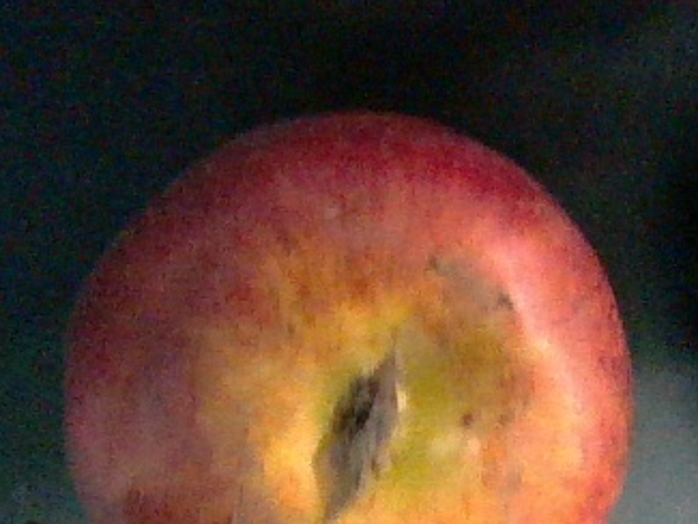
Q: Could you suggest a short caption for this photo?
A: Close-up of a blemished apple against a dark background
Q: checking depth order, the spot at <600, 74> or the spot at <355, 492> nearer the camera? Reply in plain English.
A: The spot at <355, 492> sits closer.
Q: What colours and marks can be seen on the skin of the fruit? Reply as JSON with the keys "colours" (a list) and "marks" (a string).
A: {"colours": ["red", "pink", "orange", "yellow", "yellow-green"], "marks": "a brownish patch with small dark spots"}
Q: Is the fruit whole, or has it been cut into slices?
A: The part of the fruit in view looks uncut, not sliced.
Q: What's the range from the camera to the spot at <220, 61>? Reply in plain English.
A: About 0.150m from the camera.
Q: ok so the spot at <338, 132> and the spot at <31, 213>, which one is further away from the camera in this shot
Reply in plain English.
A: The spot at <31, 213>, I'd say.
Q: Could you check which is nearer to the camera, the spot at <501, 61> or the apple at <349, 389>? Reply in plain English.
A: The apple at <349, 389> is closer.
